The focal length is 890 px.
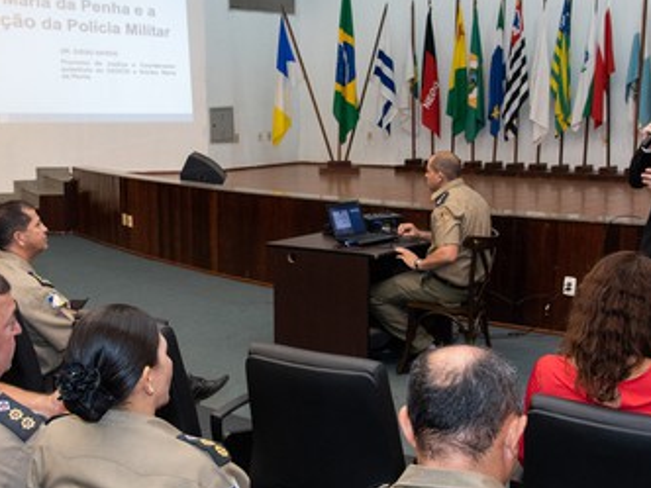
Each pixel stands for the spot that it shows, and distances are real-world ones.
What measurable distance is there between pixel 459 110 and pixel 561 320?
5.86 m

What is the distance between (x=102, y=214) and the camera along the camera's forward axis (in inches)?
330

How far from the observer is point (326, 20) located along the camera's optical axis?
12.4 metres

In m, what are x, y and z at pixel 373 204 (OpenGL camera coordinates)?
(0.30, 0.25, -5.69)

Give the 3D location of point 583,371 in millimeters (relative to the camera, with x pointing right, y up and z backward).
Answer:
(590, -294, -2131)

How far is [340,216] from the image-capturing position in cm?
475

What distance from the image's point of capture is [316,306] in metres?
4.66

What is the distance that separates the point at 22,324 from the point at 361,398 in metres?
1.36

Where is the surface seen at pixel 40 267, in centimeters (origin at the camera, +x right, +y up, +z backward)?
(-236, -19, -720)

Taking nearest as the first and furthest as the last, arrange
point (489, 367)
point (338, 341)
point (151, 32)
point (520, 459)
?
1. point (489, 367)
2. point (520, 459)
3. point (338, 341)
4. point (151, 32)

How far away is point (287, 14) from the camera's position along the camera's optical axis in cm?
1241

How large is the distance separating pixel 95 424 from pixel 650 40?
942cm

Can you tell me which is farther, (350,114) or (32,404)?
(350,114)

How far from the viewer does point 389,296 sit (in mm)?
4696

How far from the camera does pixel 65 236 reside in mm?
8825

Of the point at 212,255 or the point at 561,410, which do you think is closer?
the point at 561,410

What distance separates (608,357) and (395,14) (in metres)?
10.1

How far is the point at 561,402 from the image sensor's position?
1.89m

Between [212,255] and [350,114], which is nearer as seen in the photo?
[212,255]

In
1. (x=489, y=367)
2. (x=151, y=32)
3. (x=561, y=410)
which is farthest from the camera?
(x=151, y=32)

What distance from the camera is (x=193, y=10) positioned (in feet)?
34.5

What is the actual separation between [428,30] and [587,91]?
81.7 inches

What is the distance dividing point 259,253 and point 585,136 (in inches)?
198
